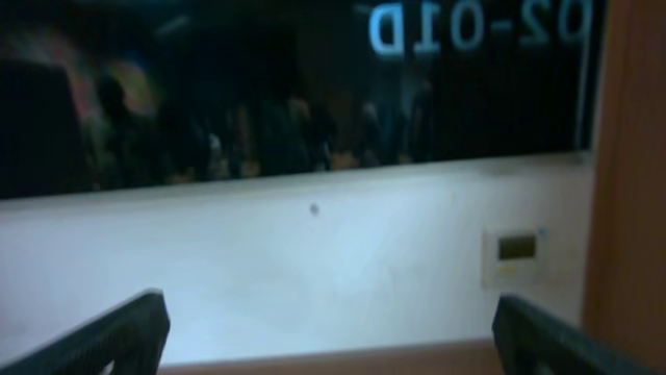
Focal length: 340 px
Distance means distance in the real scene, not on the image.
Question: Give an estimate of the distance between the spot at pixel <538, 220> and the spot at pixel <482, 255>. A rough figure will do. Don't use digits.
Answer: Fourteen centimetres.

Question: Give an estimate of the distance between the spot at pixel <548, 209> and the spot at pixel <191, 95>. A rough figure will do. Don't use digits.
Answer: Seventy-five centimetres.

Question: Give an estimate of the distance between the spot at pixel <150, 206> and the spot at pixel <306, 139>. A rough figure will do. Don't use digits.
Answer: Thirty-four centimetres.

Question: Depth estimate for the spot at pixel <548, 209>, please. A rough figure will do. Don't use digits.
Answer: Sixty-nine centimetres.

Question: Would the spot at pixel <306, 139> be more than 90 centimetres from the camera in this shot? True or false?
Answer: False.

